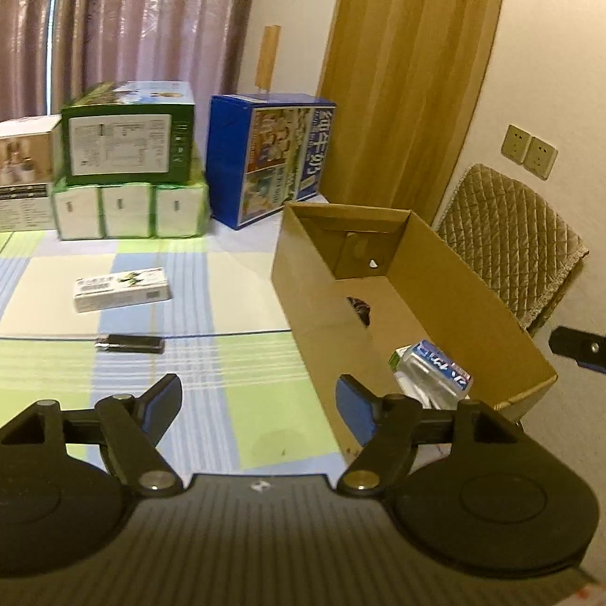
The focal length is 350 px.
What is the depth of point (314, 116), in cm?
60.5
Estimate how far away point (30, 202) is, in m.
0.48
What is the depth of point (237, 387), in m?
0.37
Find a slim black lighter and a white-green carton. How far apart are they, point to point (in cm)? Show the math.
Slim black lighter: pixel (130, 344), depth ≈ 38.1 cm
White-green carton: pixel (123, 289), depth ≈ 41.5 cm
Difference across the image ≈ 6.7 cm
Depth difference = 41.5 - 38.1 = 3.4 cm
Distance = √(difference across the image² + depth difference²) = √(6.7² + 3.4²) = 7.5 cm
